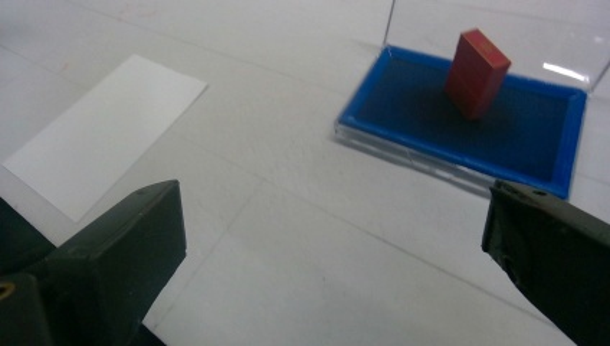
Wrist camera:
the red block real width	3.1 cm
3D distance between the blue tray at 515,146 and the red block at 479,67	5.3 cm
